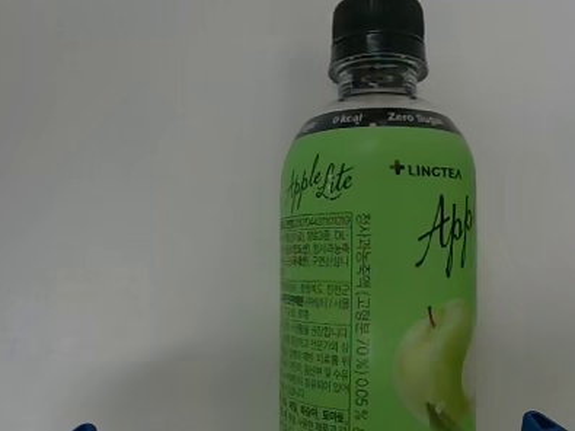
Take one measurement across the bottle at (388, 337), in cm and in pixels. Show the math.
True span ≈ 5.7 cm
Edge pixels: (281, 337), (472, 338)
Span in pixels = √((472 - 281)² + (338 - 337)²) = 191 px
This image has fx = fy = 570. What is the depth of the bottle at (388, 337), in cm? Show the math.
Depth = focal length · true span / span in pixels = 570 · 5.7 / 191 = 17.0 cm
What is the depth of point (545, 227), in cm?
24.1
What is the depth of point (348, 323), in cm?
15.9
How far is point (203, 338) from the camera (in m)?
0.21
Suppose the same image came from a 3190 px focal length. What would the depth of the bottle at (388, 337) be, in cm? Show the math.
Depth = focal length · true span / span in pixels = 3190 · 5.7 / 191 = 95.2 cm
